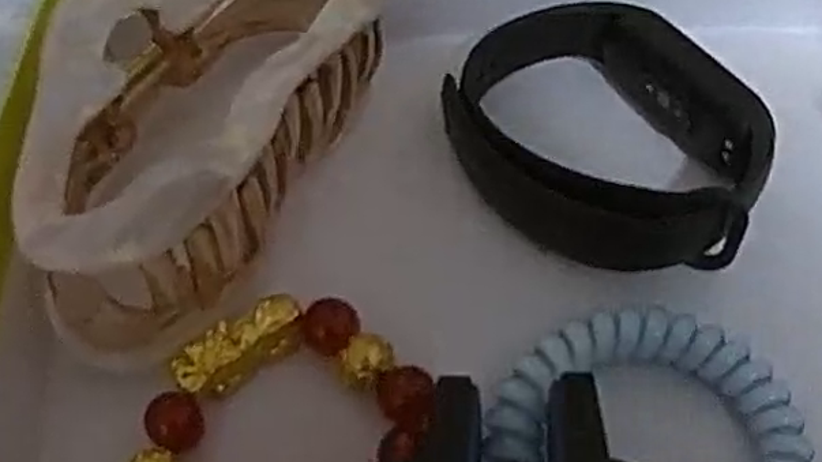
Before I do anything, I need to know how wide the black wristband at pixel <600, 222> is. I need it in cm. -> 6.7 centimeters.
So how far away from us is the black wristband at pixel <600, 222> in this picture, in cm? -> 14.5 centimeters.
